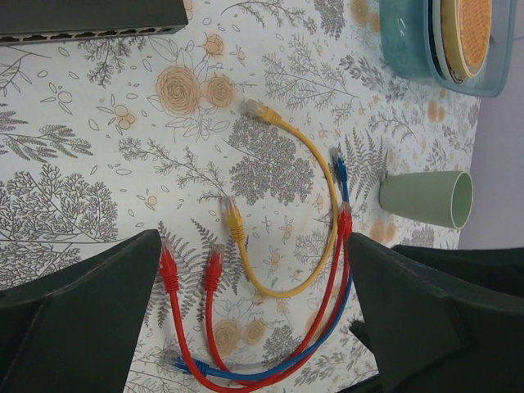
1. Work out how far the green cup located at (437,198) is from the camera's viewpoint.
around 40.5 centimeters
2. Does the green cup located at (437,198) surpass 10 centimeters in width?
no
